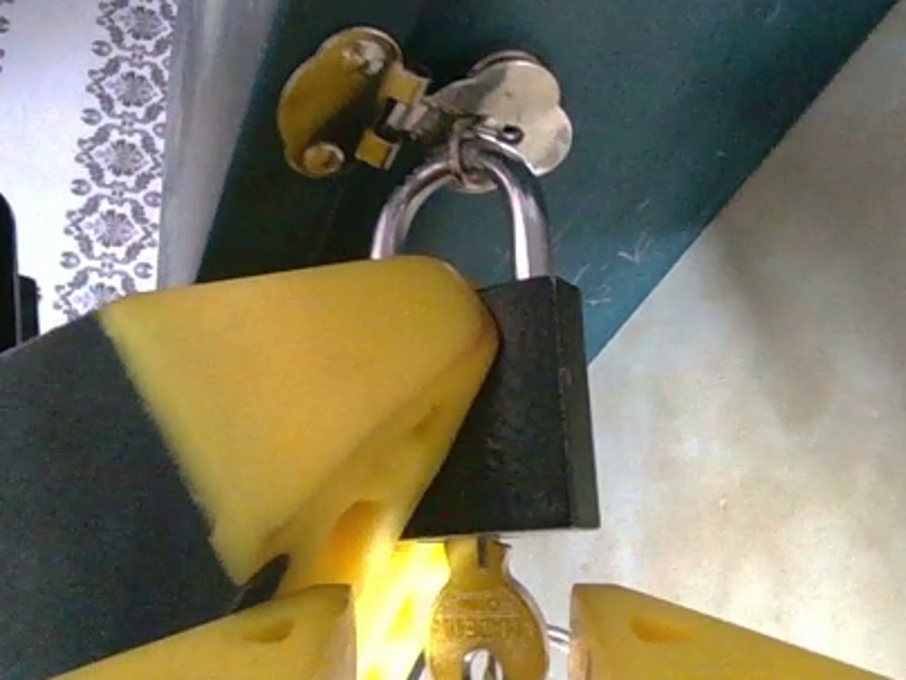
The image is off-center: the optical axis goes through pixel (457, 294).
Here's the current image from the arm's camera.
Please provide the x, y, z coordinates, in centimetres, of the padlock in a frame centered at the closed fingertips of the gripper and aligned with the camera (x forward, y left, z up).
Answer:
0.3, -0.6, 1.6
Express the key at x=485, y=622's location in a fingertip-centered frame whose axes match the camera (x forward, y left, z up). Units: centimetres.
Answer:
0.3, -0.2, 0.0
